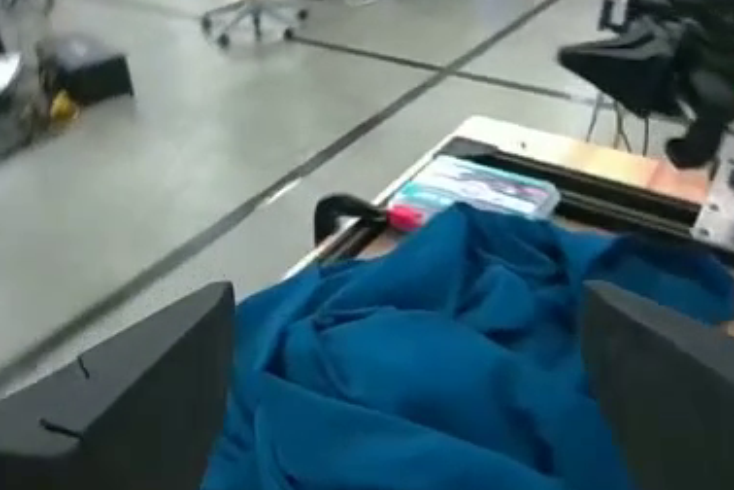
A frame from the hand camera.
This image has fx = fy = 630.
If we only count the gripper's forward direction, how far is the blue cloth seen at (410, 409) from the fingertips?
Approx. 20.5 centimetres
how far is the blue cloth seen at (410, 409) off the gripper line vertically in the hand cam
Down by 18.6 centimetres
